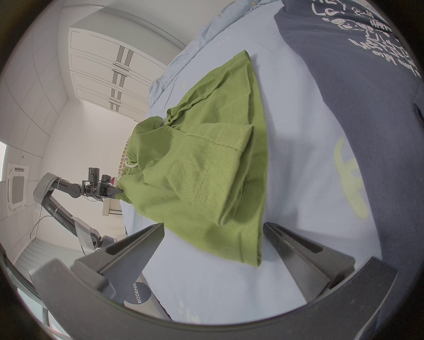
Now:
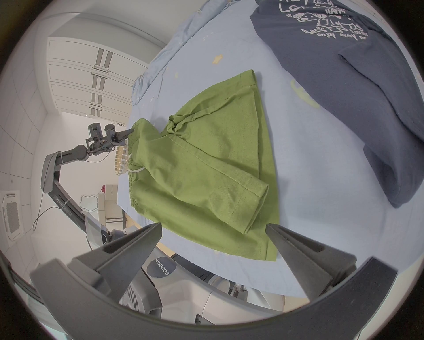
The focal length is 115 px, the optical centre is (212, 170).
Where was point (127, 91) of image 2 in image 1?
[146, 91]
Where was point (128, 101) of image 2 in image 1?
[146, 101]
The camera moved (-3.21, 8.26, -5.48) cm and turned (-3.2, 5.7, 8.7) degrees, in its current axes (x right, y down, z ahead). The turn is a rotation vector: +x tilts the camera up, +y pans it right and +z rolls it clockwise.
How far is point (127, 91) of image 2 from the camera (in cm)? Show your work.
In image 1: (146, 91)
Lens distortion: too large to triangulate
Depth ≈ 117.6 cm
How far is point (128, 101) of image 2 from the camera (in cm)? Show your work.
In image 1: (146, 101)
Lens distortion: too large to triangulate
Depth ≈ 137.4 cm
